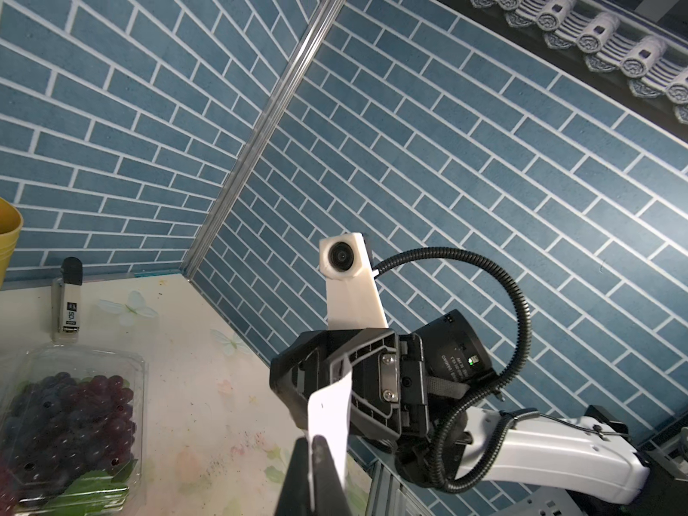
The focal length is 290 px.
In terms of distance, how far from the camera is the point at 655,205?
59.0 centimetres

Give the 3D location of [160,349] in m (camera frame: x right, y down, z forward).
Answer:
(-0.365, 0.169, 0.523)

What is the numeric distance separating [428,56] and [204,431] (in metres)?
0.833

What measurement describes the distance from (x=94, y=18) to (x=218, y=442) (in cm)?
62.0

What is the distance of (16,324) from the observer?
1.257 feet

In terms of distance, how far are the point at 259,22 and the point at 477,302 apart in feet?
2.319

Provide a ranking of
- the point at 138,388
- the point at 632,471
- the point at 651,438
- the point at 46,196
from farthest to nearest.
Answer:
the point at 651,438, the point at 46,196, the point at 138,388, the point at 632,471

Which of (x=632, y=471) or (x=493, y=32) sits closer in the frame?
(x=632, y=471)

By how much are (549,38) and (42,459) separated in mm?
968

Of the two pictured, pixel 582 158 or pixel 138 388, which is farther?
pixel 582 158

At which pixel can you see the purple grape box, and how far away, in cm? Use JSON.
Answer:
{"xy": [72, 429], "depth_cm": 27.6}

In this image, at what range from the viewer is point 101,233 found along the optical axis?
1.757 feet

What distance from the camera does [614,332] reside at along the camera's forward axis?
0.604m

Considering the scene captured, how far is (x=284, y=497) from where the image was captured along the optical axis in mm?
64

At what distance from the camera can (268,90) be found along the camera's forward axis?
71.3cm

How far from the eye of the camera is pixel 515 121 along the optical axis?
0.639 metres

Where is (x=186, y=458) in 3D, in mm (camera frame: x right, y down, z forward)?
(-247, 292, 408)

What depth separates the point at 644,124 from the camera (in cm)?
59.3
